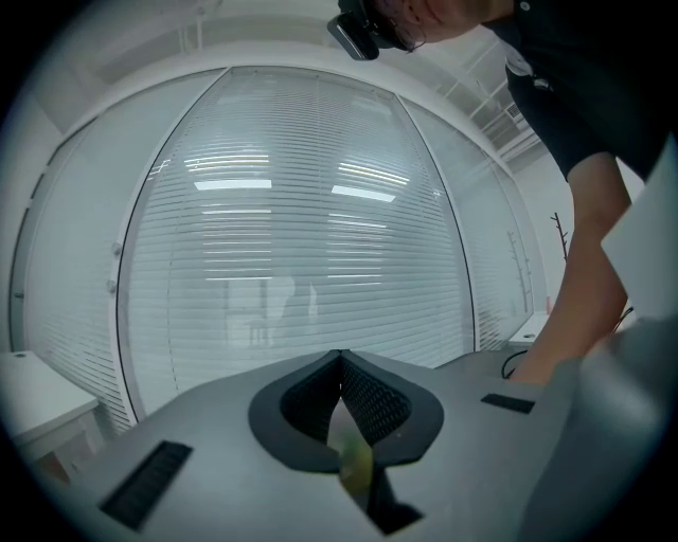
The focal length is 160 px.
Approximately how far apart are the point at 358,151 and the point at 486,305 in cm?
79.3

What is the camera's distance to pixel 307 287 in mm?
352

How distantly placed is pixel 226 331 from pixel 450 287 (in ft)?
2.14

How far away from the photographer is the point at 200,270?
28.9cm

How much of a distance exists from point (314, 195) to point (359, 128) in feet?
1.39

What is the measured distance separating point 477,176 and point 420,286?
41.38 inches

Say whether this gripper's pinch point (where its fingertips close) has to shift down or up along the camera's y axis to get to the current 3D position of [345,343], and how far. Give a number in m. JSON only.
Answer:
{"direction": "down", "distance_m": 0.111}

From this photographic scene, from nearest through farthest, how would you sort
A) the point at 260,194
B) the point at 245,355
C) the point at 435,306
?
the point at 245,355 < the point at 260,194 < the point at 435,306

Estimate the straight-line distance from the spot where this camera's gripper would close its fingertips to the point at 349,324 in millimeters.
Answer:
261

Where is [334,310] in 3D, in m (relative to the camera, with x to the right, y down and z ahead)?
(-0.013, 0.088, 0.359)

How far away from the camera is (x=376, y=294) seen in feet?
1.29

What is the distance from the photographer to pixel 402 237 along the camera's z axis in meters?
0.45

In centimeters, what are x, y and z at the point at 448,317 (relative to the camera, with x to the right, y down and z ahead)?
(35.4, 14.6, 45.4)

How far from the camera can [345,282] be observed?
379 millimetres

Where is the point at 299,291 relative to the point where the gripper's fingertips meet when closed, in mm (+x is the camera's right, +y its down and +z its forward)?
(-98, -11, 235)

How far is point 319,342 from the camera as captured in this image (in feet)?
1.10

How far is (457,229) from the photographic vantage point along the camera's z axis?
0.55m

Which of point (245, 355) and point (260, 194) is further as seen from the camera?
point (260, 194)

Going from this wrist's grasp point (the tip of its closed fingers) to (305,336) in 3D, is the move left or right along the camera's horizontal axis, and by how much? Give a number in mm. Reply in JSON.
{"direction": "left", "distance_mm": 83}

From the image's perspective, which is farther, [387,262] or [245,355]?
[387,262]

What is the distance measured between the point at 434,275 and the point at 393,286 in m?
0.17

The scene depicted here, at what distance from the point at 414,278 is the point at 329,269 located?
0.820 feet

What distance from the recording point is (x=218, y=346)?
0.27 metres

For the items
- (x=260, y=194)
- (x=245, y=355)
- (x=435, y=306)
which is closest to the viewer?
(x=245, y=355)

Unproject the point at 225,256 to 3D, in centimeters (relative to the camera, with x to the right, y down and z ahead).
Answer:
(-25.6, -3.5, 31.1)

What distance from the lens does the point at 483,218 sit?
66.6cm
